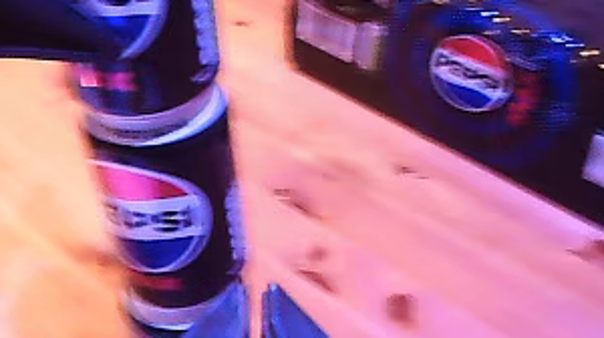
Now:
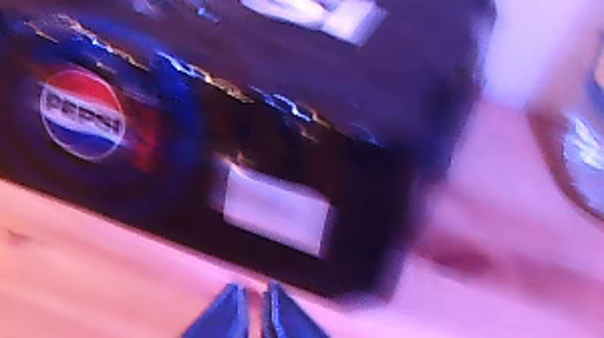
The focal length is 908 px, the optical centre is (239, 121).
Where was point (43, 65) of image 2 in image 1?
[437, 29]
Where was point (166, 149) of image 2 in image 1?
[538, 110]
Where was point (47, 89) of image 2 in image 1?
[438, 49]
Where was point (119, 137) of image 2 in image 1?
[497, 95]
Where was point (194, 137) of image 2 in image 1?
[565, 102]
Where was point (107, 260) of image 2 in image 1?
[475, 197]
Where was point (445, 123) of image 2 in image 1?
out of view
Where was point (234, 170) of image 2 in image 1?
[600, 134]
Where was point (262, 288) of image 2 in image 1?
out of view
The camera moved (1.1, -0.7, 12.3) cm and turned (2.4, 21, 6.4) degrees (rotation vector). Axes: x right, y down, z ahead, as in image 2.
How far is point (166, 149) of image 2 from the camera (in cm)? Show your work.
In image 1: (538, 110)
Lens distortion: small
Corrected for the turn = (538, 110) rotated by (-2.4, -21, -6.4) degrees = (195, 135)
Disparity in x = 195 - 166 = 29 px
Pixels from centre = 195 - 239 = -44 px
Depth = (focal length * move right - pixels from centre * move ahead) / disparity = (908 * 1.1 - (-44) * 12.3) / 29 = (998.8 - (-541.2)) / 29 = 1540 / 29 = 53.1 cm
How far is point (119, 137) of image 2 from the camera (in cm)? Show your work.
In image 1: (497, 95)
Lens distortion: small
Corrected for the turn = (497, 95) rotated by (-2.4, -21, -6.4) degrees = (156, 124)
Disparity in x = 156 - 119 = 37 px
Pixels from centre = 156 - 239 = -83 px
Depth = (focal length * move right - pixels from centre * move ahead) / disparity = (908 * 1.1 - (-83) * 12.3) / 37 = (998.8 - (-1020.9)) / 37 = 2019.7 / 37 = 54.6 cm
